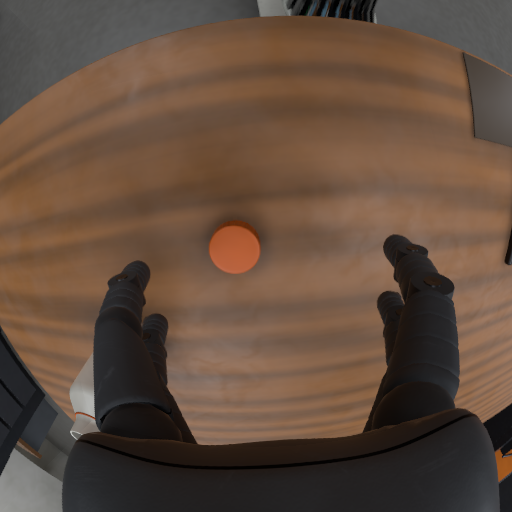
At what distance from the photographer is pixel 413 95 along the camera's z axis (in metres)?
0.139

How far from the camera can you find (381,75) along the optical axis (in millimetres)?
135

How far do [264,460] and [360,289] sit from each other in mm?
204

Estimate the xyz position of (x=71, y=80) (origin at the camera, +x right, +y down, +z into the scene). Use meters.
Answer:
(-0.161, -0.153, 0.129)

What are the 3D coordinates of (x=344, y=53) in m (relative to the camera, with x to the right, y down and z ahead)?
(0.067, -0.152, 0.130)

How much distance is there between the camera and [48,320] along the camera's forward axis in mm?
229

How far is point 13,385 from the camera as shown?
137.3 cm

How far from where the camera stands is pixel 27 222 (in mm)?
178

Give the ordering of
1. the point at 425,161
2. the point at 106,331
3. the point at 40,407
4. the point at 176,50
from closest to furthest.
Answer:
the point at 106,331 < the point at 176,50 < the point at 425,161 < the point at 40,407

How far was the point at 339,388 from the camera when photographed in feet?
0.869

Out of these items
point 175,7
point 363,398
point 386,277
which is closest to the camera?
point 386,277

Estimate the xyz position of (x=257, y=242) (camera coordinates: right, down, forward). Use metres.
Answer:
(0.001, -0.010, 0.172)

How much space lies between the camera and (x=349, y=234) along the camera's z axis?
18.6 centimetres

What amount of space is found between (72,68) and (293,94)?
1.392m

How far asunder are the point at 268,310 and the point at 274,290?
0.022 m

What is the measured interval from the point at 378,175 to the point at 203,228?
14.4 cm

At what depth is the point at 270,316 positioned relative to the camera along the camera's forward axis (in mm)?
217

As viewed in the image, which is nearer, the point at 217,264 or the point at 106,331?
the point at 106,331

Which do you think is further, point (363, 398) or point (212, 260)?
point (363, 398)

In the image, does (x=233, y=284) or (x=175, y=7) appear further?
(x=175, y=7)

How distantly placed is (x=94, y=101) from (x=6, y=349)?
9.871 feet

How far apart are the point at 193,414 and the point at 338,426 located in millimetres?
229

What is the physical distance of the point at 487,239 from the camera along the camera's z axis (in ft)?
0.611
